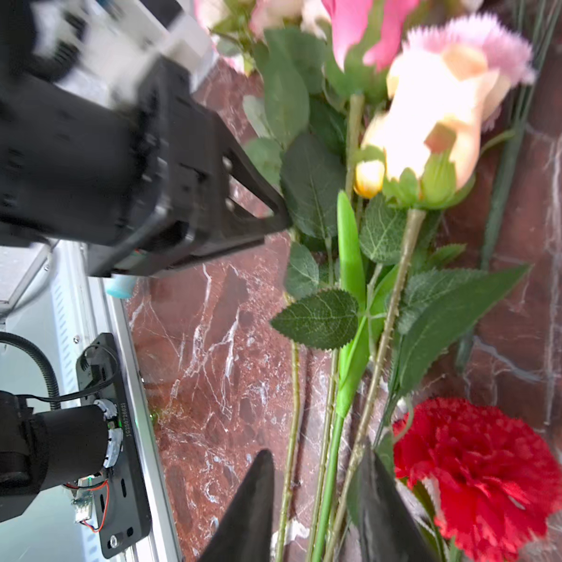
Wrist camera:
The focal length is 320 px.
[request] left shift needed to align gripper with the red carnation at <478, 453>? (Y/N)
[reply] N
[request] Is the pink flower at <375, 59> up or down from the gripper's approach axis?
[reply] up
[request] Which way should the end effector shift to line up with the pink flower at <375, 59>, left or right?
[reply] right
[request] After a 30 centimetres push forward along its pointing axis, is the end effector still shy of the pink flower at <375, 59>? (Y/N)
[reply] N
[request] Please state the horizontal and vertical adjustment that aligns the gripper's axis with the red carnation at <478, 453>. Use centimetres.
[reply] 6.7 centimetres to the right / 2.9 centimetres down
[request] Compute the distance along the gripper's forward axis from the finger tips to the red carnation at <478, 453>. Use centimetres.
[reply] 2.5 centimetres
